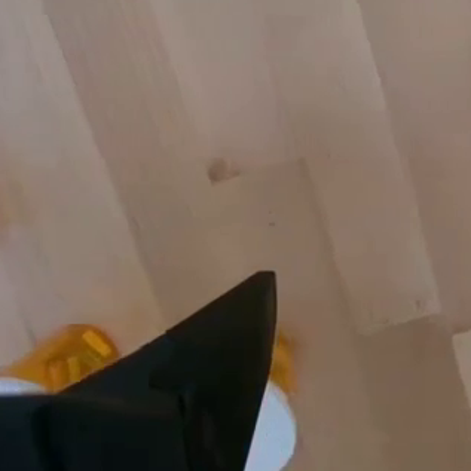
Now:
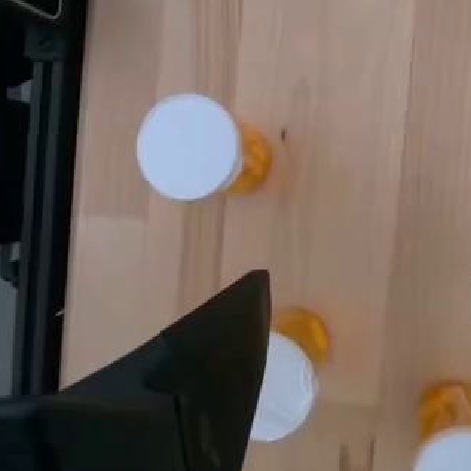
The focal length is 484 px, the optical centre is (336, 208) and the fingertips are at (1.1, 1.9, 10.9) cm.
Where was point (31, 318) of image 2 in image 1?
out of view
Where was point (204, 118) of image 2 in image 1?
out of view
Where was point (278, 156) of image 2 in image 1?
out of view
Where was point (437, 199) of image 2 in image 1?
[150, 167]
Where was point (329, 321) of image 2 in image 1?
[105, 329]
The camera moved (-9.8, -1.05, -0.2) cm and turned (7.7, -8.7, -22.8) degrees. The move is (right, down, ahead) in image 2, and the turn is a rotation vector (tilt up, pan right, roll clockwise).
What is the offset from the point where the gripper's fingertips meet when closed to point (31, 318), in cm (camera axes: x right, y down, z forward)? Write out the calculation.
Match in image 1: out of view, so can't triangulate
Depth by eye ≈ 27.1 cm
Right of the camera ≈ -17.2 cm
Down from the camera ≈ 6.3 cm
Offset = (right, down, depth) − fingertips = (-17.2, 6.3, 27.1) − (1.1, 1.9, 10.9) = (-18.3, 4.4, 16.2) cm
Between the fingers? no
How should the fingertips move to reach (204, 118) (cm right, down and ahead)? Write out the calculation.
Match in image 1: out of view, so can't triangulate
Depth by eye ≈ 19.7 cm
Right of the camera = (x − centre x) × depth ÷ focal length = (204 − 336) × 19.7 ÷ 484 = -5.4 cm
Down from the camera = (y − centre y) × depth ÷ focal length = (118 − 208) × 19.7 ÷ 484 = -3.7 cm
Offset = (right, down, depth) − fingertips = (-5.4, -3.7, 19.7) − (1.1, 1.9, 10.9) = (-6.5, -5.6, 8.8) cm
Between the fingers? no
